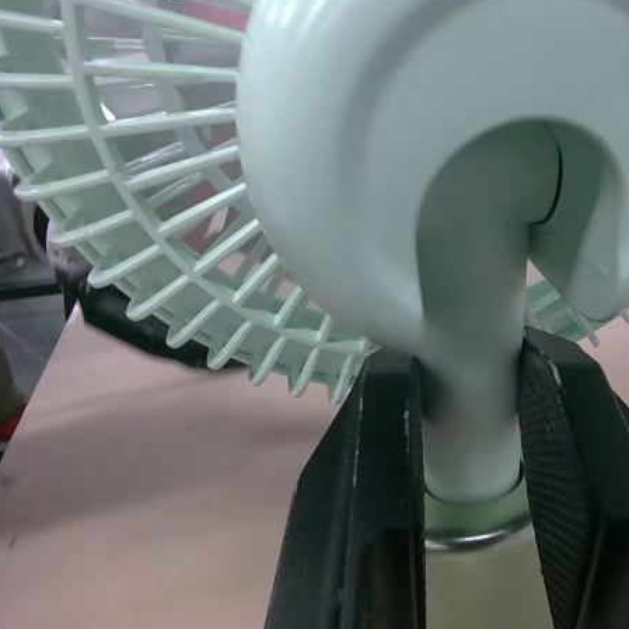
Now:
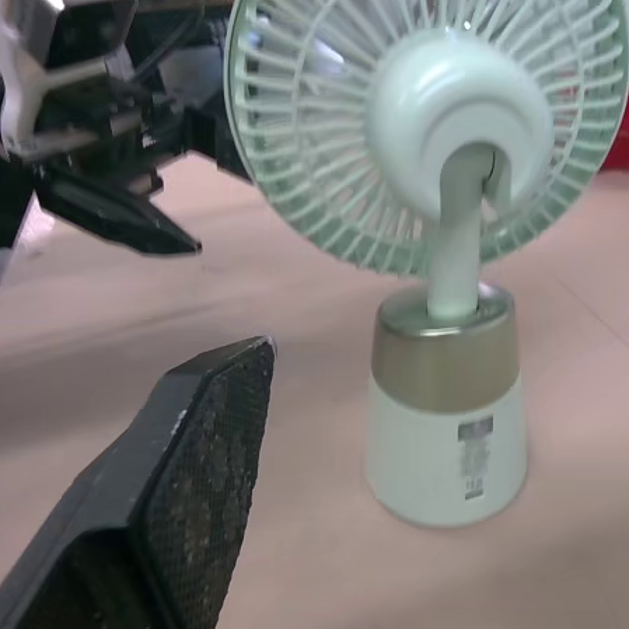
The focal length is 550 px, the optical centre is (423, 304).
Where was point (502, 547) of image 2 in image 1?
out of view
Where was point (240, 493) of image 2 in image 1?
on the gripper
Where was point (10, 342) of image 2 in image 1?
[64, 420]
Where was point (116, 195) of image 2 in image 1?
hidden
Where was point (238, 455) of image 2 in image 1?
on the gripper
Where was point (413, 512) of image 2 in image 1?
out of view
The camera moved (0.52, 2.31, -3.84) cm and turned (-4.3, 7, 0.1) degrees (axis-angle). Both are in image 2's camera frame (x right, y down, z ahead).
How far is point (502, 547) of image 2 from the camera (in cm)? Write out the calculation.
Match in image 1: out of view, so can't triangulate
Estimated depth ≈ 23.6 cm
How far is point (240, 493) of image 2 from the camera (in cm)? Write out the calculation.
Match in image 1: it moves with the camera, so can't triangulate
Estimated depth ≈ 8.0 cm
